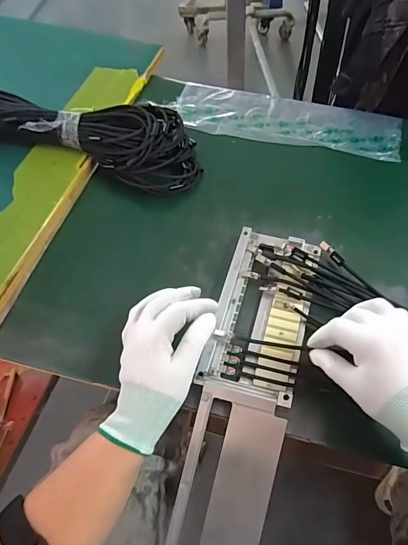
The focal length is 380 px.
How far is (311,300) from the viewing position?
16.30 inches

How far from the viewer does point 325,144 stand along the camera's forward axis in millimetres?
539

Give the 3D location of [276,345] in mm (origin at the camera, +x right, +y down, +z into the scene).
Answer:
(78, 79, 391)

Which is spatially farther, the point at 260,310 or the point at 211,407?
the point at 260,310

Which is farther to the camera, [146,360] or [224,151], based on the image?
[224,151]

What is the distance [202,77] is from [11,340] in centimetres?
204.6

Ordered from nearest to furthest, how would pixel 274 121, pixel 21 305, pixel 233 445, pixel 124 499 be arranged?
1. pixel 124 499
2. pixel 233 445
3. pixel 21 305
4. pixel 274 121

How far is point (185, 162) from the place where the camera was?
536mm

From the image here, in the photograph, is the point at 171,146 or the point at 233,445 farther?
the point at 171,146

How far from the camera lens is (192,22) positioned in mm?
2022

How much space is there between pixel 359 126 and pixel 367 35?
11.1 cm

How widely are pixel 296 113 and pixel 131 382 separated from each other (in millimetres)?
466

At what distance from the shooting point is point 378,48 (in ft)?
1.64

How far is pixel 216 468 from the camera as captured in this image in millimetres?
354

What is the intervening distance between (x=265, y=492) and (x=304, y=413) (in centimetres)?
8.2

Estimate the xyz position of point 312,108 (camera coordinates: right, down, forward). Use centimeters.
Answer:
(17.0, -25.0, 59.1)

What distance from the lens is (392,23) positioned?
476 mm

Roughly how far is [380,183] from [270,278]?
31.0cm

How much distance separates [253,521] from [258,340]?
0.17 metres

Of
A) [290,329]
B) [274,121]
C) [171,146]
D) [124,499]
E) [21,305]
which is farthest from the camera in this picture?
[274,121]

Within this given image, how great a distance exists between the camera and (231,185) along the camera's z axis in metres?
0.55

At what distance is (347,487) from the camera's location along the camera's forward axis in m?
0.82

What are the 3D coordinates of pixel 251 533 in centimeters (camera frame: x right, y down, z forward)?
(4.5, 24.6, 33.2)
